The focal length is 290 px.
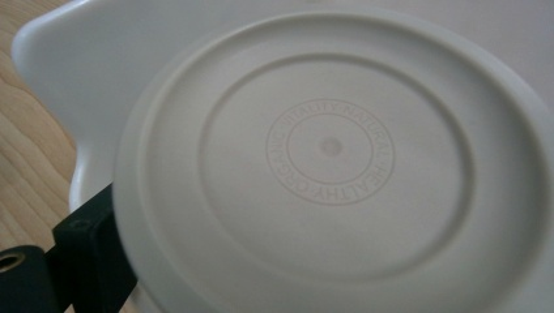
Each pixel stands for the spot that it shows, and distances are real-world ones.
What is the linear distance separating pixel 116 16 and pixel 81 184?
0.180 ft

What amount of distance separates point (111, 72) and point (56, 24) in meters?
0.019

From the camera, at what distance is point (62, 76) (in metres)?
0.080

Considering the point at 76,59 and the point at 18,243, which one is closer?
the point at 76,59

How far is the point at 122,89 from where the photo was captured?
94 mm

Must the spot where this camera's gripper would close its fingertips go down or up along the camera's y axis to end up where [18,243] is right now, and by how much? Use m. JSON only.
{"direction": "down", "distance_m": 0.036}

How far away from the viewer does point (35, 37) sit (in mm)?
72

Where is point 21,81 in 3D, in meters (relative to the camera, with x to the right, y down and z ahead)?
(-0.180, -0.053, 0.200)

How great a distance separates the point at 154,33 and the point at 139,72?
0.75 inches

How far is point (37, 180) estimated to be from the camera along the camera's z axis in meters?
0.155

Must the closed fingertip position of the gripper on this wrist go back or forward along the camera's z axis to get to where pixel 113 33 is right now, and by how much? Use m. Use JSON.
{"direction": "back", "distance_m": 0.027}

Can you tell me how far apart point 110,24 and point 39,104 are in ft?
0.489

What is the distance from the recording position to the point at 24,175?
0.517ft

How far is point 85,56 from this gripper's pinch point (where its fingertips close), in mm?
80

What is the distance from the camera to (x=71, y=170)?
158 millimetres

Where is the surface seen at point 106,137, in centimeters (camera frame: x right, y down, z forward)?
(-5.9, -0.6, 9.8)

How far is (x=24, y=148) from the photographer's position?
0.551 ft

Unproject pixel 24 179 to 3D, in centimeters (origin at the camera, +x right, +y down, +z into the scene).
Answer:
(-14.0, 1.3, 15.6)

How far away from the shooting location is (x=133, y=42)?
92 millimetres

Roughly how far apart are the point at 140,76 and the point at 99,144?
0.030 m

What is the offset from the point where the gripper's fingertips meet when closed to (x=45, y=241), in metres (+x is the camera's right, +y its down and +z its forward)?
(-0.121, 0.035, 0.024)

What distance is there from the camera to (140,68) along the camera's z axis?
3.52 inches

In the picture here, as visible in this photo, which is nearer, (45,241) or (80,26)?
(80,26)
